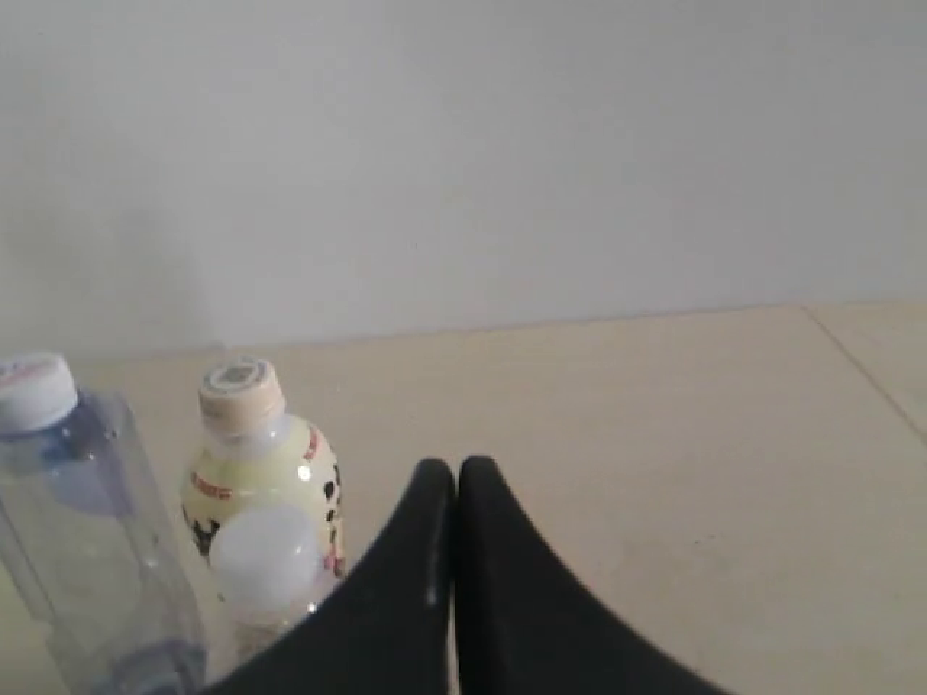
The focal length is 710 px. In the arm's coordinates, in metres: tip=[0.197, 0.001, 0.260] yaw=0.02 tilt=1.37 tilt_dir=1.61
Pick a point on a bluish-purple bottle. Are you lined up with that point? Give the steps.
Bluish-purple bottle: at (73, 521)
Spot straight below the gripper: below the picture
Offset right in the picture ≈ -0.157 m
Offset up in the picture ≈ 0.109 m
Picture right, in the arm's axes = (cos(yaw), sin(yaw)) = (cos(0.02), sin(0.02)) = (1.000, 0.020)
Picture up, in the arm's axes = (-sin(yaw), cos(yaw)) = (-0.020, 1.000)
Move = offset right × picture right + offset up × picture up = -0.157 × (1.000, 0.020) + 0.109 × (-0.020, 1.000) = (-0.159, 0.106) m
Target = tip + move = (0.197, 0.001) + (-0.159, 0.106) = (0.038, 0.107) m
Distance to move = √((-0.159)² + 0.106²) = 0.191 m
Lined up (within 0.02 m)? 0.191 ≥ 0.02, so no
